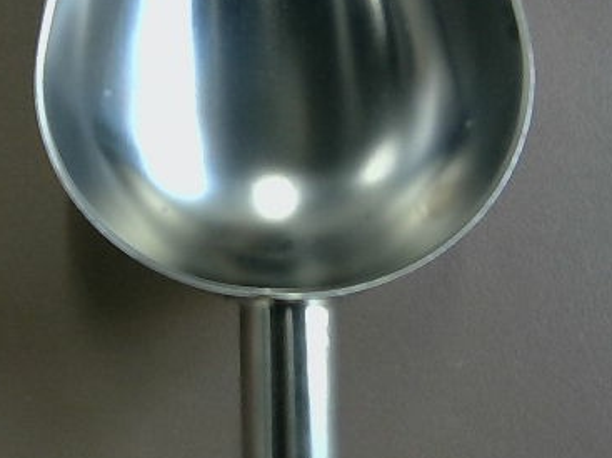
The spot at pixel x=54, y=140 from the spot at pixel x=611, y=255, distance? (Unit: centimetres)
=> About 13.7 cm apart.
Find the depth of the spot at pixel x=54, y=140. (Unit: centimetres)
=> Estimated at 13.7 cm.
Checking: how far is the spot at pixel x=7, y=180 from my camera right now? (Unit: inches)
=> It's roughly 7.3 in from the lens.
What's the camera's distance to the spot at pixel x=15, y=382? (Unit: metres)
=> Estimated at 0.184 m.
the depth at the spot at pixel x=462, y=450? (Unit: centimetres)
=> 19.3 cm.
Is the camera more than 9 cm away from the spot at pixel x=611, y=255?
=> yes
